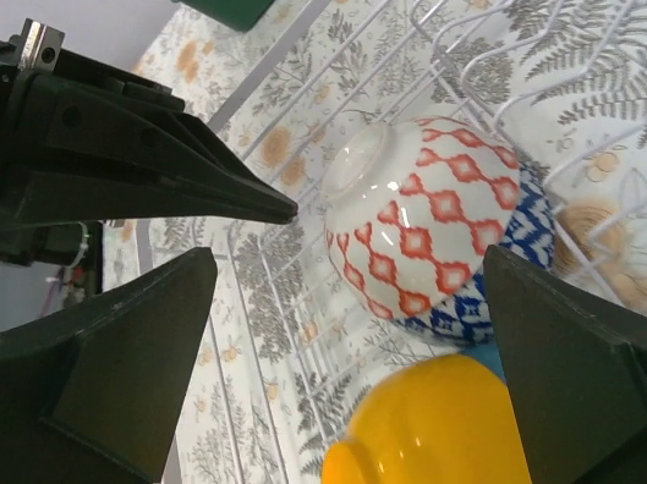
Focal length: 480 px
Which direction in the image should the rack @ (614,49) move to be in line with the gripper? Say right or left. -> Left
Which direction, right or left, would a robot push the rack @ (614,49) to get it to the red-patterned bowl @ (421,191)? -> Left
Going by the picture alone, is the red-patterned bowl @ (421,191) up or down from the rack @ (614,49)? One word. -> Down
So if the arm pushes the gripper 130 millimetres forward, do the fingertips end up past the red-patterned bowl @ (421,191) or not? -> Yes
